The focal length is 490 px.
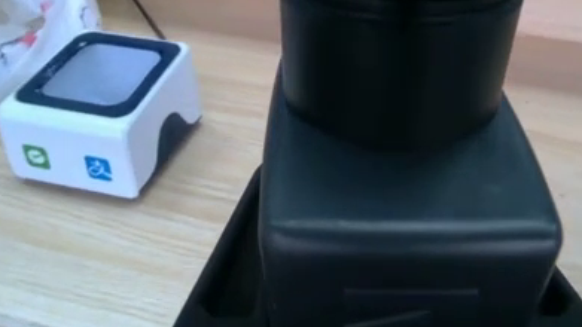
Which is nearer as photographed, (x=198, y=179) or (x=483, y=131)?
(x=483, y=131)

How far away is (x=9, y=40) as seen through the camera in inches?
20.13

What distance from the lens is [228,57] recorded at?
0.503 meters

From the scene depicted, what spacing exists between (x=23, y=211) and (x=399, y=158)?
1.089 feet

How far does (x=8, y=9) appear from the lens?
1.754 feet

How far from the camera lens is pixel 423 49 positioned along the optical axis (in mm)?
59

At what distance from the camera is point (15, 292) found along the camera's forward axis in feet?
0.948

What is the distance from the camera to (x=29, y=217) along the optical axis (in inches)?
13.01

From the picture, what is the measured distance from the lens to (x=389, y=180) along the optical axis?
62 mm

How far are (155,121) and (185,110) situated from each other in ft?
0.144

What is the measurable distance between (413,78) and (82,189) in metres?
0.315

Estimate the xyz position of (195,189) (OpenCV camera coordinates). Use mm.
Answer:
(-67, 19, 350)

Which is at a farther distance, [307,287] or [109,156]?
[109,156]

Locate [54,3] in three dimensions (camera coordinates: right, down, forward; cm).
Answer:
(-23.2, -15.7, 51.0)

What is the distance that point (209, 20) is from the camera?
0.573 m

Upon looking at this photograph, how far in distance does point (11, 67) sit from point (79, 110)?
12.0 centimetres

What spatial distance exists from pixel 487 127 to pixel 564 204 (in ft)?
1.032

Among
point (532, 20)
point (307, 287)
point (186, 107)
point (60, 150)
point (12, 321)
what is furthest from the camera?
point (532, 20)

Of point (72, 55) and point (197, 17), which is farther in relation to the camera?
point (197, 17)

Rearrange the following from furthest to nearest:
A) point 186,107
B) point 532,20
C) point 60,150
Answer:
point 532,20, point 186,107, point 60,150

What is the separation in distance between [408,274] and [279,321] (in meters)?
0.019

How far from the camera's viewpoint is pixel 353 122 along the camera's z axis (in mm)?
66

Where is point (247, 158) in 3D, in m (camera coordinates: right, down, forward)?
(-0.032, -0.003, 0.376)
